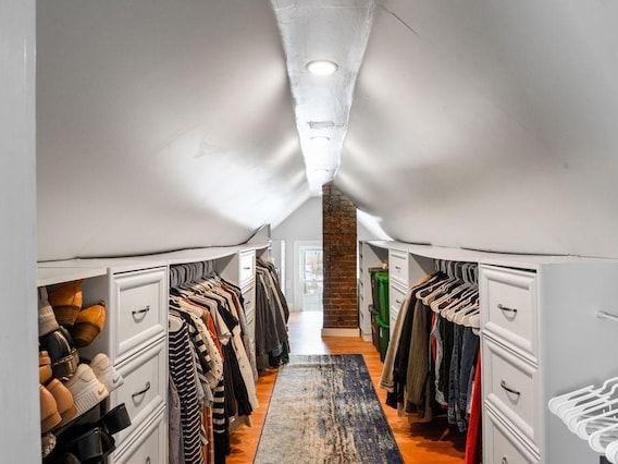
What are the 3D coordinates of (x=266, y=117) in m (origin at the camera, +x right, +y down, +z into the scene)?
(-0.23, -0.61, 2.53)

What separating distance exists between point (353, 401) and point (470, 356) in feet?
5.78

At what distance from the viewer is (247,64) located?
1.79 metres

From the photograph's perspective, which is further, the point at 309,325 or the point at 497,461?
the point at 309,325

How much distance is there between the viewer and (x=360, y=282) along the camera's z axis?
643 cm

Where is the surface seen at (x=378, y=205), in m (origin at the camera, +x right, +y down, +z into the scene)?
(0.74, -0.28, 5.02)

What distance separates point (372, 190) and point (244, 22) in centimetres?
317

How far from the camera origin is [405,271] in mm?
3574

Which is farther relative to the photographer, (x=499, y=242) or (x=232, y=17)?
(x=499, y=242)

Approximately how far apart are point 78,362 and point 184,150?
964 millimetres

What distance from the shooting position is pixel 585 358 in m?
1.49

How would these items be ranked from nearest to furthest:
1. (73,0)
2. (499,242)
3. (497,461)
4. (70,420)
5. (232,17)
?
(73,0) → (70,420) → (232,17) → (497,461) → (499,242)

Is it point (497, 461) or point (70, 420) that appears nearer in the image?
point (70, 420)

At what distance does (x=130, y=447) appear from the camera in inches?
63.1

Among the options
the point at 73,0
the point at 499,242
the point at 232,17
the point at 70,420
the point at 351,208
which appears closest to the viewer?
the point at 73,0

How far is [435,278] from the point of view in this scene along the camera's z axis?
3263mm

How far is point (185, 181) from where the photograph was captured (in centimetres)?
232

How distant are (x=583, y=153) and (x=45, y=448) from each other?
162 centimetres

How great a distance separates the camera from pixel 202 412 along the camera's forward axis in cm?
239

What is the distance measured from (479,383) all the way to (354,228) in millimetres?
4474

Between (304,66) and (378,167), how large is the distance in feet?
5.18

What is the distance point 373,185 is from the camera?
4338 millimetres

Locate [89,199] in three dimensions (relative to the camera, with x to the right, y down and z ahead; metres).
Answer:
(-0.75, -0.11, 1.63)
